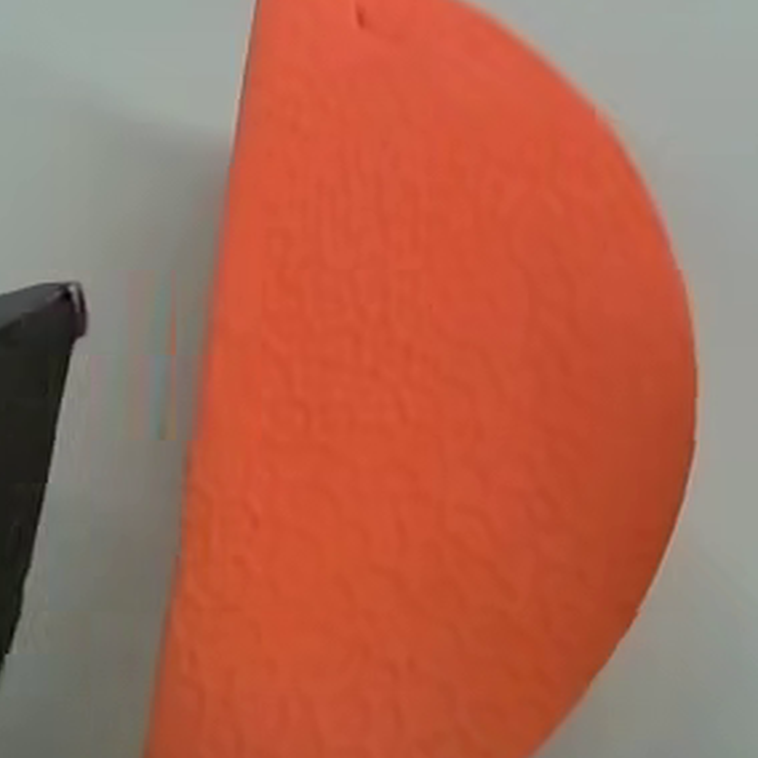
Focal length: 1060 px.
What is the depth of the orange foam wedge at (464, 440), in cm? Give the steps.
True span: about 4.6 cm
Opposite edges: (201, 401), (686, 473)
Apparent span = sqrt((686 - 201)^2 + (473 - 401)^2) = 490 px
Depth = focal length * true span / apparent span = 1060 * 4.6 / 490 = 10.0 cm
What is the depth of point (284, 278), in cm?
10.0
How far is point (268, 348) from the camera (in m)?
0.097
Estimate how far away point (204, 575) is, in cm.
8.7
